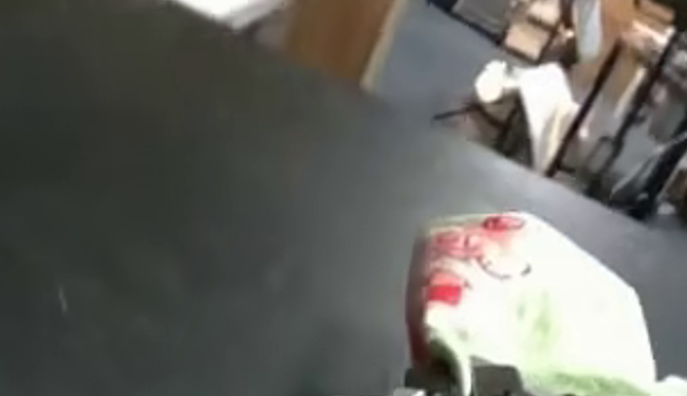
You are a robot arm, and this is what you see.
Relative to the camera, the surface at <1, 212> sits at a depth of 28.2 centimetres.
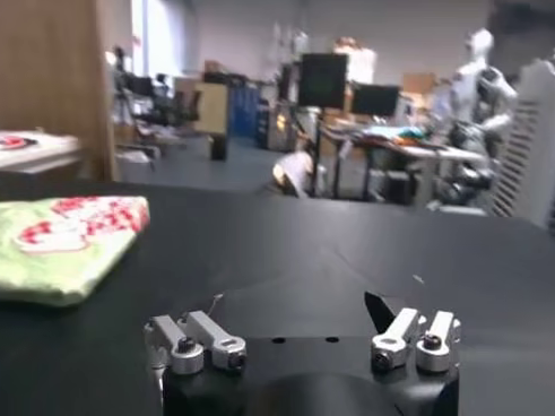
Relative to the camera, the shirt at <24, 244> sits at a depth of 36.9 centimetres.
